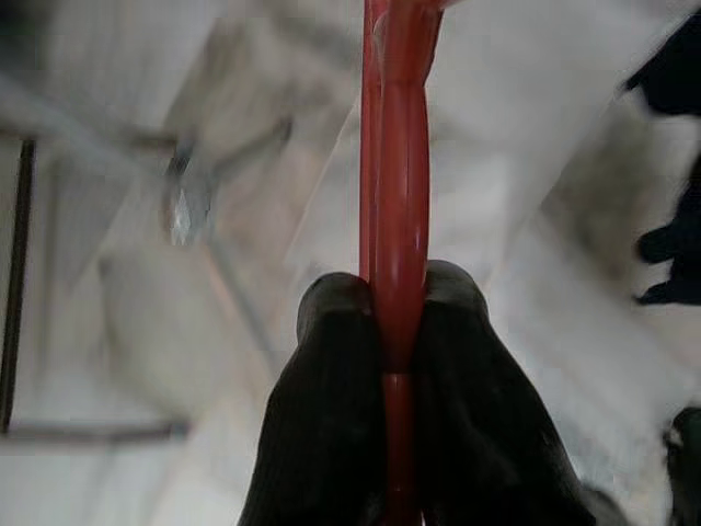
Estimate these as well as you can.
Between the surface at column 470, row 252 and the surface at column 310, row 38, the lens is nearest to the surface at column 470, row 252.
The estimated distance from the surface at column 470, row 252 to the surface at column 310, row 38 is 0.474 m.
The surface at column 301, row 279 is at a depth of 0.678 m.
